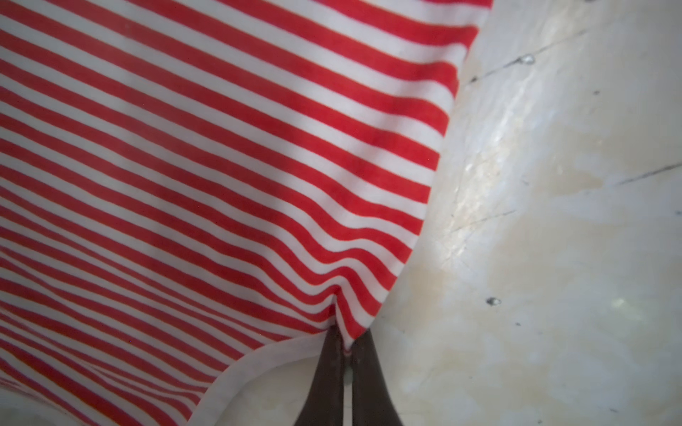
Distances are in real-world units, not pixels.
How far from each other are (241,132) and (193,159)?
0.021m

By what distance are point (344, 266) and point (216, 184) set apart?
5.5 cm

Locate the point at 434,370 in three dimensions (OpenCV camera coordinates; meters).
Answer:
(0.038, 0.064, 0.100)

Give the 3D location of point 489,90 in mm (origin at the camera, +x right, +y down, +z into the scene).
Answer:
(43, -32, 71)

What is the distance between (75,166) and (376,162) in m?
0.114

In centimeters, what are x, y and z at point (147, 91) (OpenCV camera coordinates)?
(-6.7, -3.7, 8.1)

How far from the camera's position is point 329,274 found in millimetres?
90

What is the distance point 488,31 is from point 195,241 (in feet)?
0.395

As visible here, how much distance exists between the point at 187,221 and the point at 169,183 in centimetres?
1.5

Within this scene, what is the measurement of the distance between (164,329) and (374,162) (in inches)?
4.70

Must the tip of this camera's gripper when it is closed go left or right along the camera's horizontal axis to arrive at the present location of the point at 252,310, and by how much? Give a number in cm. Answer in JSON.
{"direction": "left", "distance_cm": 3.8}

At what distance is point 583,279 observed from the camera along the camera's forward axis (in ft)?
0.270

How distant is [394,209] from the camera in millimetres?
80

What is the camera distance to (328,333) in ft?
0.277

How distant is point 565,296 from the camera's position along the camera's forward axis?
85mm

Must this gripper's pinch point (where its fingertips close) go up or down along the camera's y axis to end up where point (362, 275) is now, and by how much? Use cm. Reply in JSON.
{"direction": "up", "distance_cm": 2.7}

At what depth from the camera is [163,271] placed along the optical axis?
0.102m

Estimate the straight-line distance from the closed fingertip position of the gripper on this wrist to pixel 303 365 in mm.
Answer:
27

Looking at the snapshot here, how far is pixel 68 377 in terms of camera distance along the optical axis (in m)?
0.129

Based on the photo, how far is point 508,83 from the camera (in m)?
0.070

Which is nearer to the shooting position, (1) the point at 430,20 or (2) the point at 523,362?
(1) the point at 430,20

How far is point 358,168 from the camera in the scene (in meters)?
0.078

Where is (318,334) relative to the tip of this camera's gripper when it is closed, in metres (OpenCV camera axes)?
(-0.009, -0.001, 0.005)

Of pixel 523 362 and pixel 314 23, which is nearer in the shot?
pixel 314 23

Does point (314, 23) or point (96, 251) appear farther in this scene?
point (96, 251)
